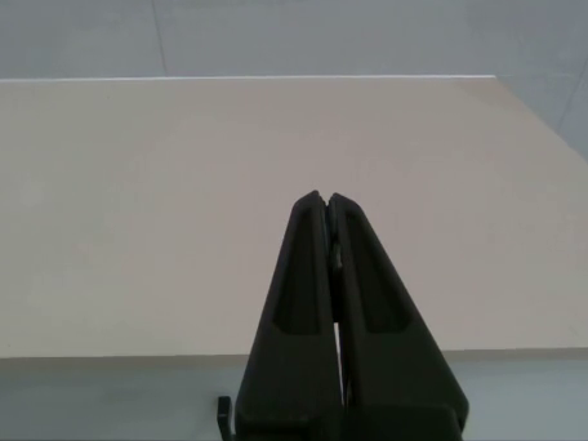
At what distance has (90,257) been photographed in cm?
40.9

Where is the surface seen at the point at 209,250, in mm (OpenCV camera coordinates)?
(-84, 30, 414)

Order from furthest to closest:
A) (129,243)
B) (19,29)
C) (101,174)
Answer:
(19,29) → (101,174) → (129,243)

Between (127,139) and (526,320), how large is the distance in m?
0.515

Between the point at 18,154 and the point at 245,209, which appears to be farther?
the point at 18,154

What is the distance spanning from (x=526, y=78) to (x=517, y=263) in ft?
1.790

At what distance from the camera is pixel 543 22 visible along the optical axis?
0.719 m

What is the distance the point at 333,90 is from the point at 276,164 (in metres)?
0.222

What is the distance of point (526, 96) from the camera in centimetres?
81.1

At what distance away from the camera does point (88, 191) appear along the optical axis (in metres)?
0.483

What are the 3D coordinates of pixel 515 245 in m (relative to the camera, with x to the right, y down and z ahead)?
(0.225, 0.026, 0.422)

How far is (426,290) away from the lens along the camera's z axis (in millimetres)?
379

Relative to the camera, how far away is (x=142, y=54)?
0.746 metres

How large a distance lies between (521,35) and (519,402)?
0.634m

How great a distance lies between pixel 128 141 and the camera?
22.21 inches

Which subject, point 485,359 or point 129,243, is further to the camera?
point 129,243

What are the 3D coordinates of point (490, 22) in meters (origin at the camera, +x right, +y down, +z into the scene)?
(0.341, -0.344, 0.716)

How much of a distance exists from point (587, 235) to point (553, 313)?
0.128 metres

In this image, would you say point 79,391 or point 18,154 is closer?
point 79,391

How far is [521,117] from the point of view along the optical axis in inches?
24.13

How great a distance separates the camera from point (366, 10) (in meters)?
0.700

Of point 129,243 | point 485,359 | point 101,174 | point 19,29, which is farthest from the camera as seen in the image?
point 19,29

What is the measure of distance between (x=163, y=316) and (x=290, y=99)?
16.07 inches
